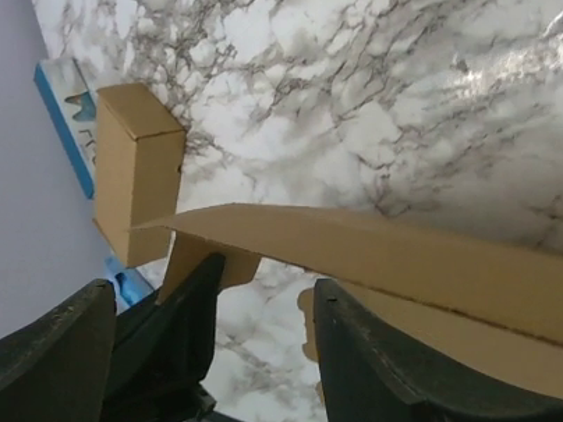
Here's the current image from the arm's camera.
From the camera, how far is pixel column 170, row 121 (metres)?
0.522 metres

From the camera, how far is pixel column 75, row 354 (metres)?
0.107 metres

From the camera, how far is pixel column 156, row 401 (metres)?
0.327 metres

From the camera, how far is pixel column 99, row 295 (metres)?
0.129 metres

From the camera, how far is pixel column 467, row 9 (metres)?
0.279 metres

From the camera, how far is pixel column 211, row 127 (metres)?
0.486 metres

